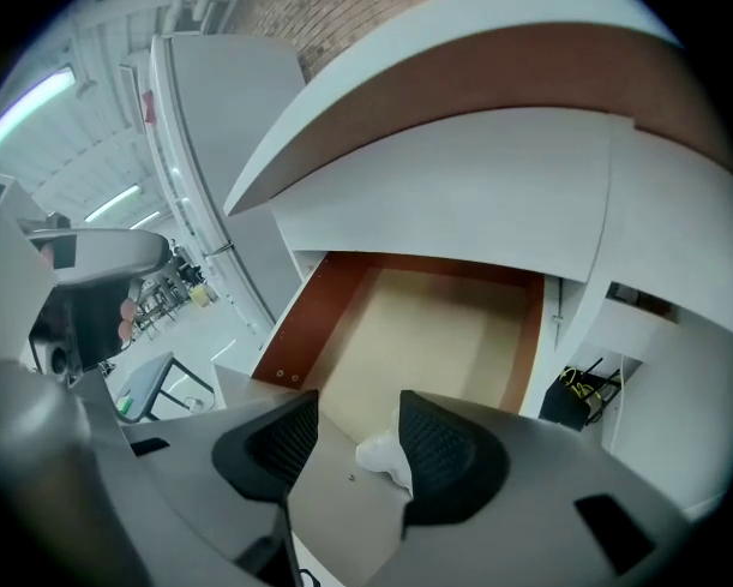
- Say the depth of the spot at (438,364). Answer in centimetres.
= 21.7
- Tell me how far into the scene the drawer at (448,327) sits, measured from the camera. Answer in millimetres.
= 236
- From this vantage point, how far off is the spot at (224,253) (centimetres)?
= 43.7
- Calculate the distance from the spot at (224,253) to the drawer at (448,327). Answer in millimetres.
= 580
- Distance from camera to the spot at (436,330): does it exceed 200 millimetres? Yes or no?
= Yes.
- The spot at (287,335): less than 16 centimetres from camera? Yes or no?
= No.
